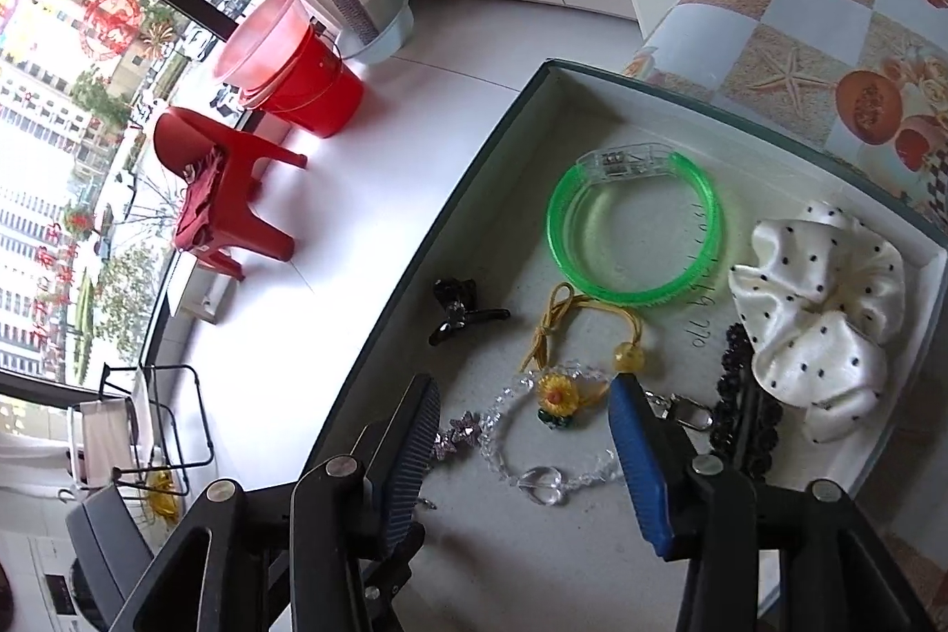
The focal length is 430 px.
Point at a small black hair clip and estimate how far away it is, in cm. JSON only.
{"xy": [455, 294], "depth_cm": 19.9}
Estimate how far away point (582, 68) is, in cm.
18.4
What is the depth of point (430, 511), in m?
0.195
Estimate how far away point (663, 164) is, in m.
0.181
